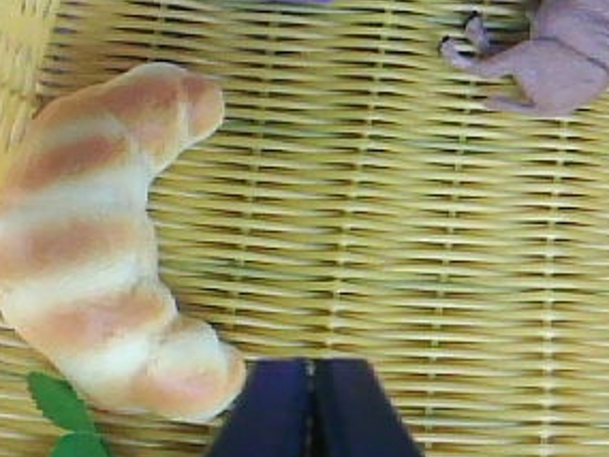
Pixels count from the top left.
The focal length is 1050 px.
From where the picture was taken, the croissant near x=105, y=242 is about 30 centimeters away.
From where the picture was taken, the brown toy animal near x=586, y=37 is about 34 centimeters away.
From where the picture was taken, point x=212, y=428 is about 33 centimeters away.
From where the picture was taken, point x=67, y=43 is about 35 centimeters away.
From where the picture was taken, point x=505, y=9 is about 37 centimeters away.
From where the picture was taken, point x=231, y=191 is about 35 centimeters away.
